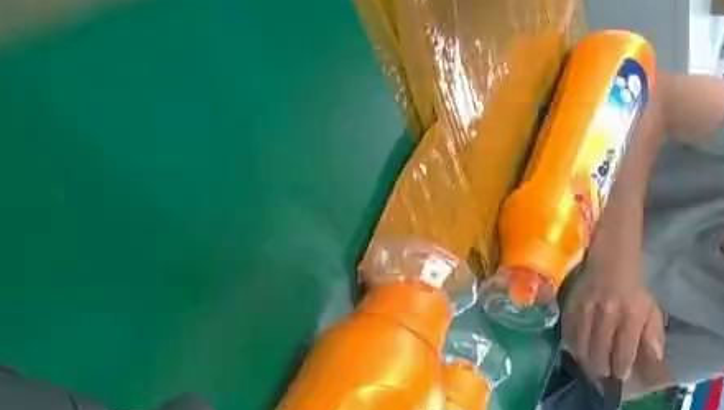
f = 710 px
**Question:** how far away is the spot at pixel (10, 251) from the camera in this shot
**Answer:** About 8.9 inches.

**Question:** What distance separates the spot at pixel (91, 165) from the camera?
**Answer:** About 9.9 inches.

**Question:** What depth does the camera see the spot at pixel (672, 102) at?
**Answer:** About 33.5 inches.

